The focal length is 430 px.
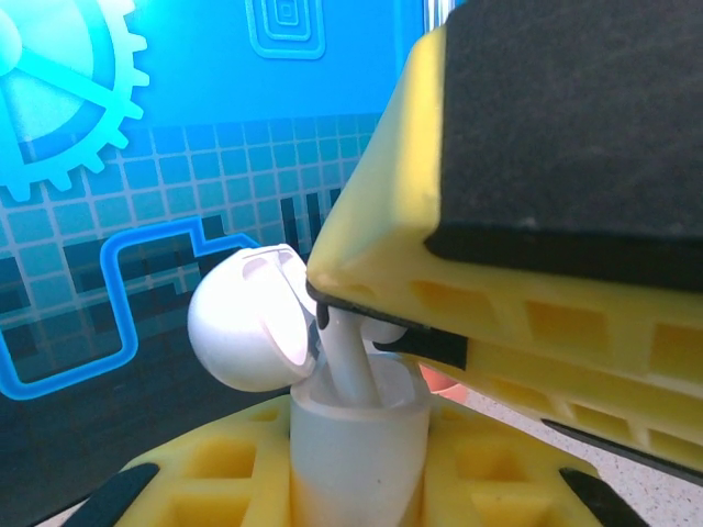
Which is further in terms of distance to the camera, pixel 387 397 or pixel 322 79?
pixel 322 79

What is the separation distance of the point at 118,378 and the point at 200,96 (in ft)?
1.13

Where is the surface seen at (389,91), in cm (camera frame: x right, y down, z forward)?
(6.1, -27.4, 68.2)

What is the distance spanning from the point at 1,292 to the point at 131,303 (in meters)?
0.12

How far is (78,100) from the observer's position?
1.406 ft

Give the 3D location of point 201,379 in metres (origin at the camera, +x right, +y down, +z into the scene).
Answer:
(-0.198, 0.154, 0.564)

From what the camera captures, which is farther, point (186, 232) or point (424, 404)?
point (186, 232)

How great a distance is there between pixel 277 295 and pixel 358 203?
0.03m

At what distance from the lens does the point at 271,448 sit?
0.07 m

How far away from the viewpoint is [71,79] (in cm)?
42.3

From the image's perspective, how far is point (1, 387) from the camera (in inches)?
16.80

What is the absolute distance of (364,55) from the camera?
64.1cm

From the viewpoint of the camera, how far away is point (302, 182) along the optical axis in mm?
611

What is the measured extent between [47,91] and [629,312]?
0.52 meters

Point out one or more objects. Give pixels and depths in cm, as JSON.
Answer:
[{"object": "white charging case", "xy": [357, 450], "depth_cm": 5.6}]

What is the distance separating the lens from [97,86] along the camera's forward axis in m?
0.44

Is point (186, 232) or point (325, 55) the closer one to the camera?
point (186, 232)

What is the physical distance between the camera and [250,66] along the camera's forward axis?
0.54 meters
